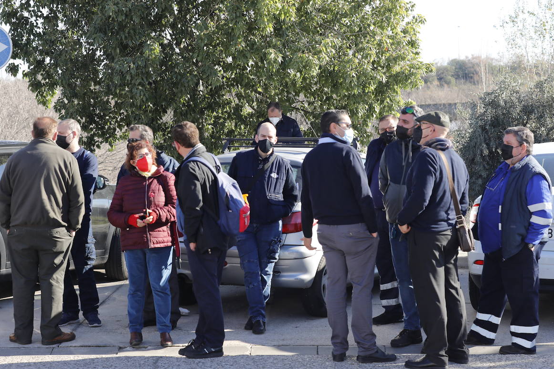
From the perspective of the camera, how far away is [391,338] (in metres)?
5.58

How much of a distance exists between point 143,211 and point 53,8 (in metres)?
7.37

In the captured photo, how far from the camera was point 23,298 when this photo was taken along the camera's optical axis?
5386 mm

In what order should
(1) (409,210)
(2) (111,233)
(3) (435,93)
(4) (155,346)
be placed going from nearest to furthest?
(1) (409,210) < (4) (155,346) < (2) (111,233) < (3) (435,93)

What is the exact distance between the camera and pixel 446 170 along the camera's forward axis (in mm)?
4681

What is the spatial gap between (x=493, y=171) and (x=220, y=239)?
11.7 m

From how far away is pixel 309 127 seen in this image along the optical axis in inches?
501

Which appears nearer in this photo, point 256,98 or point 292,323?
point 292,323

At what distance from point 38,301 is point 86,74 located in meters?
5.30

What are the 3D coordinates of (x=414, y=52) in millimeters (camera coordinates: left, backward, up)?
(-2649, -11861, 2543)

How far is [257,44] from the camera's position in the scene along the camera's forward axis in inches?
409

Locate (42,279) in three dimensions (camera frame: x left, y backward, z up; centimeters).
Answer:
(202, -542, -82)

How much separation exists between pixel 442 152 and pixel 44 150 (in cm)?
332

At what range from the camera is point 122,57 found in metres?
10.2

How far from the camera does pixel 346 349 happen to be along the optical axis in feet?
16.2

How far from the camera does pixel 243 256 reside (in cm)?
580

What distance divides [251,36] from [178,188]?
6.15 m

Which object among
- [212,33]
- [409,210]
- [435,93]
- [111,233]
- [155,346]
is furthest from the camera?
[435,93]

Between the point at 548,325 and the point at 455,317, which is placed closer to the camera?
the point at 455,317

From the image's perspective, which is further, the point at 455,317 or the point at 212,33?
the point at 212,33

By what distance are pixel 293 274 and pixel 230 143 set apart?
8.65 ft

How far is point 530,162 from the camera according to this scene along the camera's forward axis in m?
5.03

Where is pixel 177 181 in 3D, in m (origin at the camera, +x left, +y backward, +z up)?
(0.79, -4.98, 0.02)
